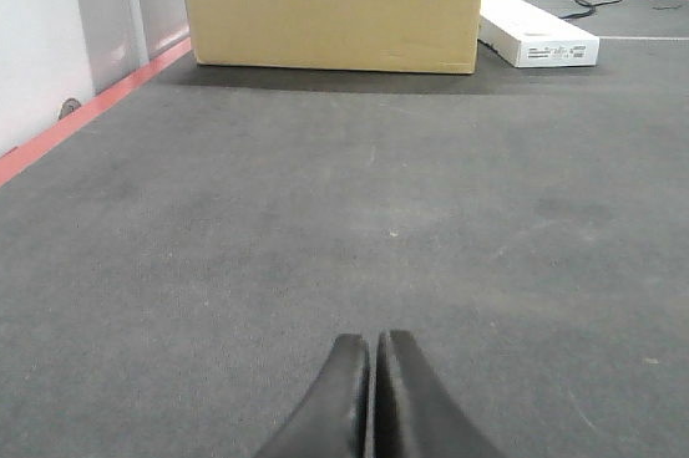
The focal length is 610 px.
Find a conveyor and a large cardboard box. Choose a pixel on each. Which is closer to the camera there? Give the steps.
Conveyor: at (553, 259), depth ≈ 47.2 cm
Large cardboard box: at (333, 10), depth ≈ 95.7 cm
Depths: 47.2 < 95.7
Closer to the camera: conveyor
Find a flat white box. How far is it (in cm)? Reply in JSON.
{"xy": [538, 40], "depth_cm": 102.2}
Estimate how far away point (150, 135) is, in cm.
72.1
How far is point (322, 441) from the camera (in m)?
0.079
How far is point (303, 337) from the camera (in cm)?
38.4
